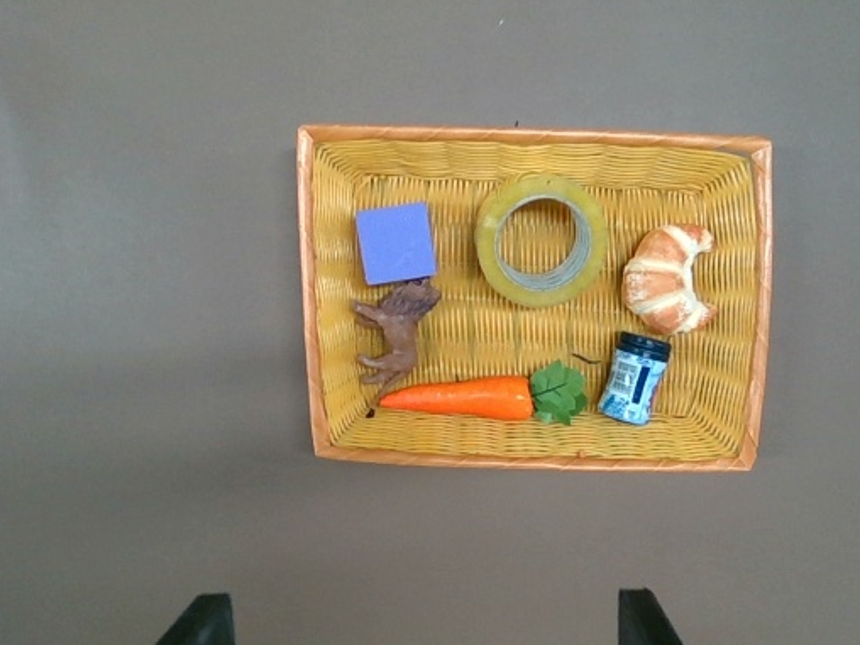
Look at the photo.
Input: Which way should the wrist shift in the image, left or right, to go from hovering above the tape to hovering above the purple cube at (393,234)?
1. right
2. left
Output: 2.
Input: If the toy carrot switched sides relative to the gripper, would it end up on the camera's left?
1. yes
2. no
Output: 1.
Input: Which side of the tape is its near side to the gripper, left or right, as the camera sees it?
1. right
2. left
Output: 2.
Input: After rotating the image 180 degrees, would the toy carrot be shown lower than the tape?
1. yes
2. no
Output: 2.
Input: Counting the purple cube at (393,234) and the toy carrot, how many lie further left in the image than the toy carrot: one or none?
1. none
2. one
Output: 2.
